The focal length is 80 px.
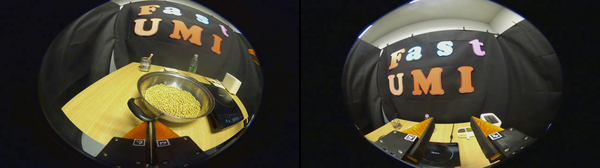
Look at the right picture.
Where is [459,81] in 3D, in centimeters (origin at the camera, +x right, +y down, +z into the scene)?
(8.0, -4.5, 72.3)

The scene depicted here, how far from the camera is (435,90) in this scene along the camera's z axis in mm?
726

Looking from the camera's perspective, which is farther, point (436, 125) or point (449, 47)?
point (449, 47)

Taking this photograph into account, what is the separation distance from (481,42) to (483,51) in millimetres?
151

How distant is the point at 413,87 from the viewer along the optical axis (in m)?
0.73

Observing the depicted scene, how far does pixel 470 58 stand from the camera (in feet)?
2.36

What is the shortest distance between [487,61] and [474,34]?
18.74 inches

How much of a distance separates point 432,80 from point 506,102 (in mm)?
918

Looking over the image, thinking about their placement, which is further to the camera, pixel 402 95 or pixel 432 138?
pixel 402 95

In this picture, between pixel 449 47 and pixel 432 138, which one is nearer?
pixel 432 138

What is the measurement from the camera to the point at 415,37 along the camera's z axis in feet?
2.42

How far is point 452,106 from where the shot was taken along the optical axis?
0.73 m

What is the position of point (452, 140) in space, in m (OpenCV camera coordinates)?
(0.015, 0.452, 0.402)

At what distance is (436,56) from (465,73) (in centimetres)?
36.2

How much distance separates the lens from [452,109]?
2.395 ft

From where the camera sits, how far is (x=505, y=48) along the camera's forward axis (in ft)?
2.16

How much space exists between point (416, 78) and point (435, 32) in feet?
2.49

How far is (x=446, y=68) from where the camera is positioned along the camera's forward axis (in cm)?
72.2

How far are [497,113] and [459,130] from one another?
509mm

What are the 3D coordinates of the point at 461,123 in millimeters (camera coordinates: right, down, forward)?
(116, 464, 727)

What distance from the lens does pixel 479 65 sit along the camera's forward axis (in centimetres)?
71.7
